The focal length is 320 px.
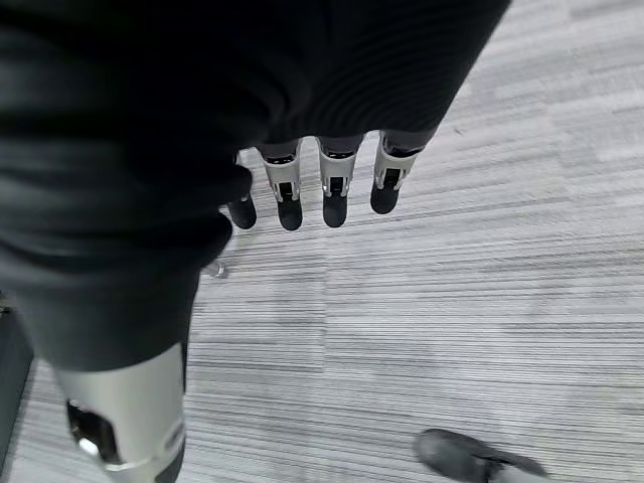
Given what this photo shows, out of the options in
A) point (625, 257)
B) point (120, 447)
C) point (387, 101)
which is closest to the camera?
point (120, 447)

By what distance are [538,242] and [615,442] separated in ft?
1.078

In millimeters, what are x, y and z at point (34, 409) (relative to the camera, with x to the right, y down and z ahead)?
(-781, 438, 908)

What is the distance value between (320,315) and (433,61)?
65.0cm

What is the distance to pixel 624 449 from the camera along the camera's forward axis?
465mm

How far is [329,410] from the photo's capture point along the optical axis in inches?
25.68

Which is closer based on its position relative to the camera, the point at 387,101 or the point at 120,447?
the point at 120,447

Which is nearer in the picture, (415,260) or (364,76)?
(364,76)

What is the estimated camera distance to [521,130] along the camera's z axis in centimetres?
60.9

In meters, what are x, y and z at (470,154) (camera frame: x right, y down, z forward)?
(0.331, -0.207, 0.638)

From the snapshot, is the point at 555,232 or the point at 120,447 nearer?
the point at 120,447

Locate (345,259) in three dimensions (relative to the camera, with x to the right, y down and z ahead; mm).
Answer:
(89, 4, 702)

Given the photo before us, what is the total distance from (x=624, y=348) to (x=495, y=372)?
190 mm

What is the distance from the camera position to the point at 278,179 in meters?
0.166

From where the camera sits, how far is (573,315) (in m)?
0.525

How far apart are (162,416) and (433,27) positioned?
0.102 m

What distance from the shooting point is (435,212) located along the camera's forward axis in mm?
644

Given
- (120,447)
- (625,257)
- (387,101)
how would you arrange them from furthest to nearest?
1. (625,257)
2. (387,101)
3. (120,447)

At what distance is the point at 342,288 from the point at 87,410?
64.2cm

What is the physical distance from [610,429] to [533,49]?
0.698 m

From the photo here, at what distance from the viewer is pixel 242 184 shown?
0.270 feet

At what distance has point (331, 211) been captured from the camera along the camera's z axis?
200mm

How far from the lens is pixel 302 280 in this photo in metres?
0.733
